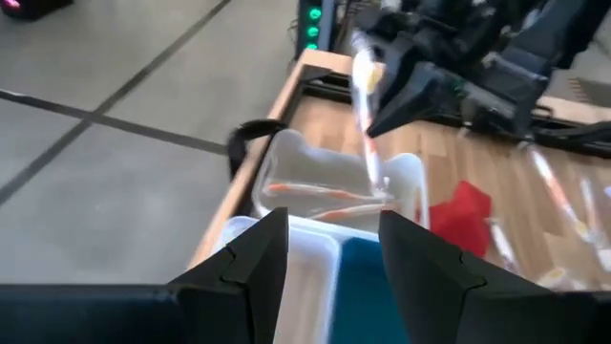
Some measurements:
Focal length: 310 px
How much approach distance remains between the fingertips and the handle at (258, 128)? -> 37.5 centimeters
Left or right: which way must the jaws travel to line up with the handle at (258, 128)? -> Left
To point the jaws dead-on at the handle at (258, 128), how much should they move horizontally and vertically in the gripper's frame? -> Left by 8.7 centimeters / down by 4.0 centimeters
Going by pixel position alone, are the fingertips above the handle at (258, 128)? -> No
